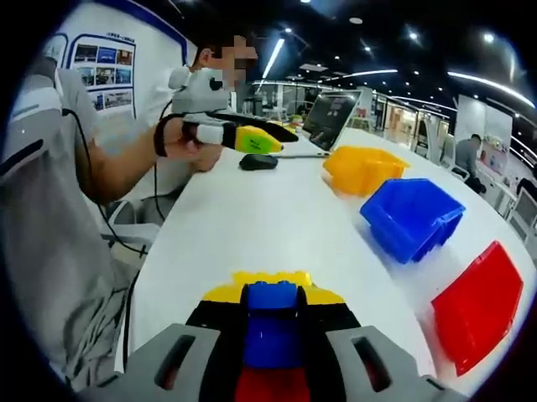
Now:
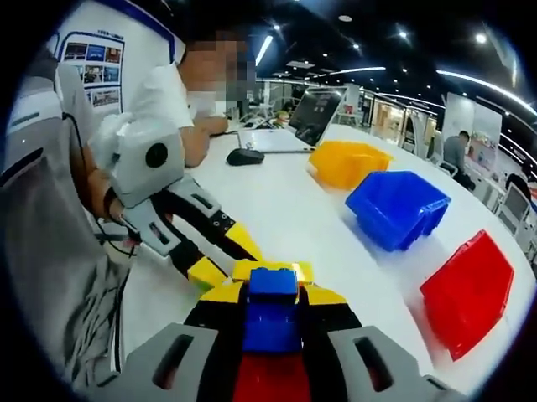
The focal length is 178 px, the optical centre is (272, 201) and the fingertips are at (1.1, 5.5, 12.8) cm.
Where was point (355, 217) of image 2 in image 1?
[369, 226]
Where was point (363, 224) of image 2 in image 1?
[377, 235]
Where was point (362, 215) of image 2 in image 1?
[377, 225]
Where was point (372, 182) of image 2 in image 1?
[388, 191]
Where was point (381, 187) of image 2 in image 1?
[396, 195]
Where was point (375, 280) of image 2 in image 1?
[386, 292]
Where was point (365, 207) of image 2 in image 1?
[380, 216]
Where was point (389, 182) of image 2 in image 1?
[405, 191]
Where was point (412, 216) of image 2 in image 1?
[427, 227]
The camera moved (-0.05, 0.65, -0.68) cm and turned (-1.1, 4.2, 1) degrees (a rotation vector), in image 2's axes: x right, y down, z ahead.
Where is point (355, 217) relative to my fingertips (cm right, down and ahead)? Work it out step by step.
In image 1: (369, 226)
Lens distortion: too large to triangulate
Depth ~ 27.2 cm
Right of the camera ~ 13.9 cm
Down from the camera ~ 2.6 cm
Offset = (right, down, depth) - fingertips = (13.9, 2.6, 27.2) - (1.1, 5.5, 12.8) = (12.8, -2.9, 14.4) cm
If I closed now, would that point be between the fingertips? no
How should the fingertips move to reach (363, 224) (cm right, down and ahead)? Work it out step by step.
In image 1: (377, 235)
Lens distortion: too large to triangulate
Depth ~ 23.8 cm
Right of the camera ~ 13.6 cm
Down from the camera ~ 3.4 cm
Offset = (right, down, depth) - fingertips = (13.6, 3.4, 23.8) - (1.1, 5.5, 12.8) = (12.5, -2.1, 11.0) cm
If I closed now, would that point be between the fingertips? no
